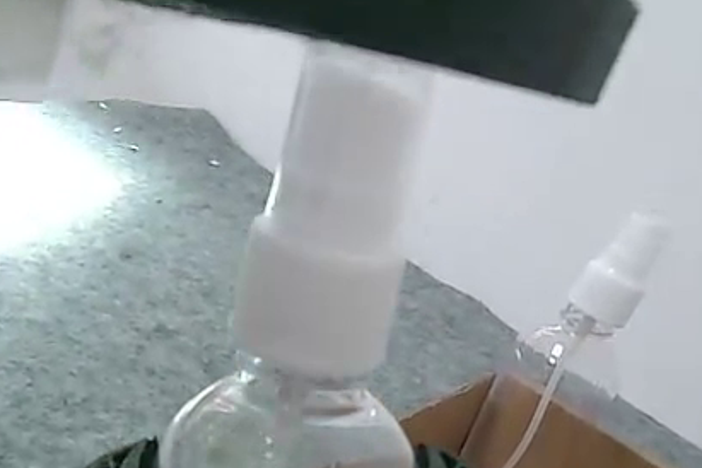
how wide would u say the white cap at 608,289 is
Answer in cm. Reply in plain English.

The white cap at 608,289 measures 1.8 cm across.

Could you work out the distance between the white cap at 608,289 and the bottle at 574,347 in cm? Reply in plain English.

distance from the white cap at 608,289 to the bottle at 574,347 is roughly 2.6 cm

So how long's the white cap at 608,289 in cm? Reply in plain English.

Measured end to end, the white cap at 608,289 is approximately 4.1 cm.

